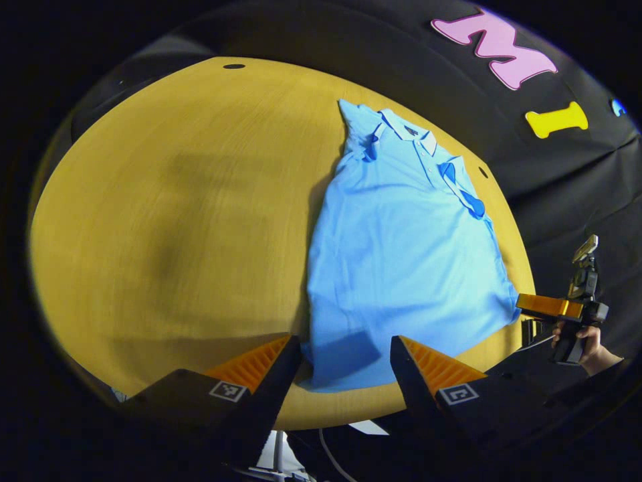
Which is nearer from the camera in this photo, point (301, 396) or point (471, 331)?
point (301, 396)

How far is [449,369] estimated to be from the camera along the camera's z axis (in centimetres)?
7.8

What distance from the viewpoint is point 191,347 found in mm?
111

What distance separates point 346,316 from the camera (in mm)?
162

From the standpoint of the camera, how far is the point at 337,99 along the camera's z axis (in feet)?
1.139

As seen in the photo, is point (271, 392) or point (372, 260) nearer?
point (271, 392)

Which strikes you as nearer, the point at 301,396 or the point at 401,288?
the point at 301,396

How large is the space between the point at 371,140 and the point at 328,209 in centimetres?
17.9

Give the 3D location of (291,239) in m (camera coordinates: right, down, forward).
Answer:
(-0.025, -0.001, 0.179)

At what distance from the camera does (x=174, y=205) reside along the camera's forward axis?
0.146m

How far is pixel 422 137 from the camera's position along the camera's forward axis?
40.9 centimetres

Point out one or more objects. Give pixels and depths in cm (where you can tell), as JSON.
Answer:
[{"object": "light blue shirt", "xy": [402, 254], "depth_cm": 21.9}, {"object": "round wooden table", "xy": [175, 221], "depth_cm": 14.3}, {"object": "black booth wall", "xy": [583, 187]}]

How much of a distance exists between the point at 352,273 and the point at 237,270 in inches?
3.84

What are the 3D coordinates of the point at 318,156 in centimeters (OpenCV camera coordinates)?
(-0.5, -11.5, 23.8)

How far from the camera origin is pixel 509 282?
298mm

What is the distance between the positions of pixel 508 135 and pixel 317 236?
0.804 meters

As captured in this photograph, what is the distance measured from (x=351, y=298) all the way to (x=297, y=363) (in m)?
0.075

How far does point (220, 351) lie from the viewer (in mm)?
118
